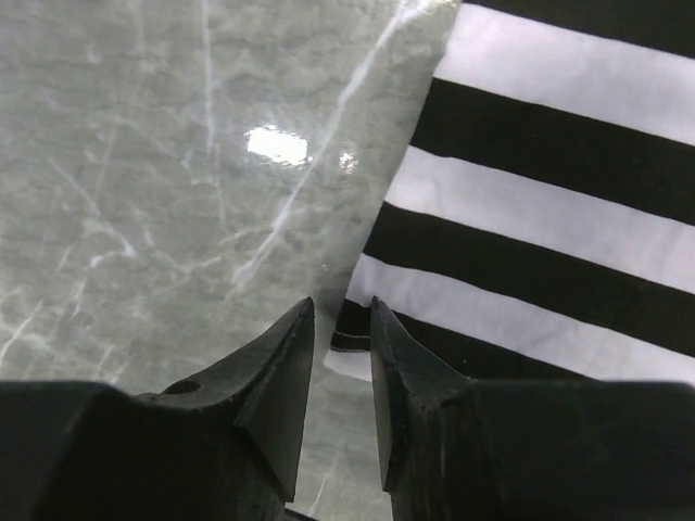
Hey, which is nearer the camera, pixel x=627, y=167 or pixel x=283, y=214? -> pixel x=627, y=167
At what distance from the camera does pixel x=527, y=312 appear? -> 5.5 in
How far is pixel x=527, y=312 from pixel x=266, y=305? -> 3.7 in
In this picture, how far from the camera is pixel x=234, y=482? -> 2.5 in
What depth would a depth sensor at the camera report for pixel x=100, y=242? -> 6.7 in
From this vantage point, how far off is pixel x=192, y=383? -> 3.1 in
